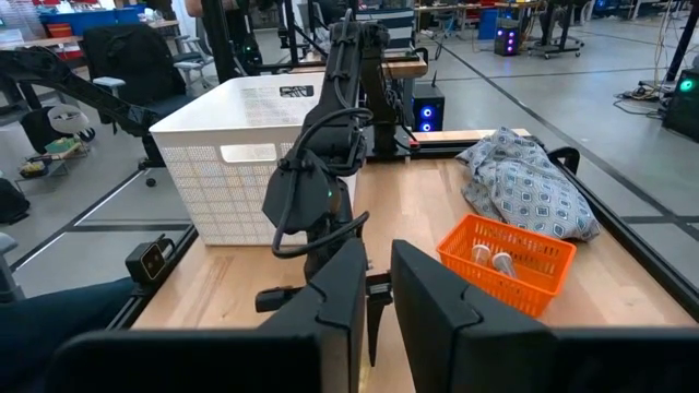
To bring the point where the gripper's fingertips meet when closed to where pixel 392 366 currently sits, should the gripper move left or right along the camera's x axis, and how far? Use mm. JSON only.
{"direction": "right", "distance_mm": 40}

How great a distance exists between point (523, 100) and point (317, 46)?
2583 millimetres

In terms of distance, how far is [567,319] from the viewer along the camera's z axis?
0.433 metres

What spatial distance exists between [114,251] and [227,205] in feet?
6.070

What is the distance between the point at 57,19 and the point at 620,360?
4720 millimetres

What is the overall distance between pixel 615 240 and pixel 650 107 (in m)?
3.791

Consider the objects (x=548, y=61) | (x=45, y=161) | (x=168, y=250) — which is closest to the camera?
(x=168, y=250)

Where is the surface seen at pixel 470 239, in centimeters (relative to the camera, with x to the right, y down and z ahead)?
(19.0, 7.0, 54.8)

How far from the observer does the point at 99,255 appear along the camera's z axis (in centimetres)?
195.7

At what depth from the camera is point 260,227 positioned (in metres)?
0.575

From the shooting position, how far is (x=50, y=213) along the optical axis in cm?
236.8

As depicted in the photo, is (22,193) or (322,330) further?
(22,193)

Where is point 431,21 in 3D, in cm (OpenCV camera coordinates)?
(156.3, -320.4, 650.5)

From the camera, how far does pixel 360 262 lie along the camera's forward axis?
0.087 meters

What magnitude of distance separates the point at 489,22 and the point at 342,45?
676.5 centimetres

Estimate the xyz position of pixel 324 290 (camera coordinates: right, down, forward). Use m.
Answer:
(-0.005, 0.019, 0.071)

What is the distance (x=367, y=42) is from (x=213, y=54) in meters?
0.465

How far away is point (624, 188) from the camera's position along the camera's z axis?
2.225 meters

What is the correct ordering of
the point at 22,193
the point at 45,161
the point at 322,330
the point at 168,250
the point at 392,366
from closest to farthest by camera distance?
1. the point at 322,330
2. the point at 392,366
3. the point at 168,250
4. the point at 22,193
5. the point at 45,161

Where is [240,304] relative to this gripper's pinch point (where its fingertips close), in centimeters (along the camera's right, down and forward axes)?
(-15.9, 13.4, 38.3)

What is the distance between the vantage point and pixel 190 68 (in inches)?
113.86

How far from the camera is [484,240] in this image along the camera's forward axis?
0.540 metres

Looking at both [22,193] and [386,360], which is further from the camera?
[22,193]

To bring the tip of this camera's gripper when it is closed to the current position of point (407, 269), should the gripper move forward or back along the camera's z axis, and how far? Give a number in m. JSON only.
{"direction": "back", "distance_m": 0.023}

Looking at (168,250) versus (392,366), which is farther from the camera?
(168,250)

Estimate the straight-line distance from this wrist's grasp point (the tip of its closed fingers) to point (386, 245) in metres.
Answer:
0.486

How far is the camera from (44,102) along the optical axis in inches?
126.19
